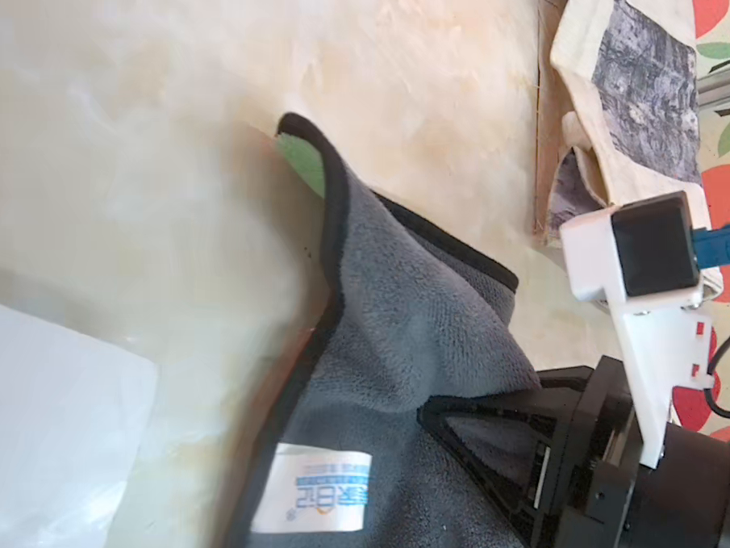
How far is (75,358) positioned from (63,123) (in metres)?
0.079

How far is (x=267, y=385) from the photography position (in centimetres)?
23.4

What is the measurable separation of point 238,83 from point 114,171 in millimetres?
69

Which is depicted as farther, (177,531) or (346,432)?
(346,432)

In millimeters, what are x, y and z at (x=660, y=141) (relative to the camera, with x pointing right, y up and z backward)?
(281, 118, -480)

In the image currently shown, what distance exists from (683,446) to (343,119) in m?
0.215

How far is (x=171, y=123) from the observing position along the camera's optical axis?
223 mm

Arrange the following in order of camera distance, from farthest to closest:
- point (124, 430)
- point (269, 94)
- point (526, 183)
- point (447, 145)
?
1. point (526, 183)
2. point (447, 145)
3. point (269, 94)
4. point (124, 430)

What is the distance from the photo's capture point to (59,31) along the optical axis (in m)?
0.200

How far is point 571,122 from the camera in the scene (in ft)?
1.378

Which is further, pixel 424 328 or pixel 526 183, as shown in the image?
pixel 526 183

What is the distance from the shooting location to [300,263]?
256mm

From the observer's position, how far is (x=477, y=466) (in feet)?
0.755

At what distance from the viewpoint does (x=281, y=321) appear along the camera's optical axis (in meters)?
0.244

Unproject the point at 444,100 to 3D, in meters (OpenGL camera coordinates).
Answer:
(0.055, 0.108, -0.360)

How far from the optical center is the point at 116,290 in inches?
7.86

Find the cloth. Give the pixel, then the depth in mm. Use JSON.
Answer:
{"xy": [375, 398], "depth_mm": 235}
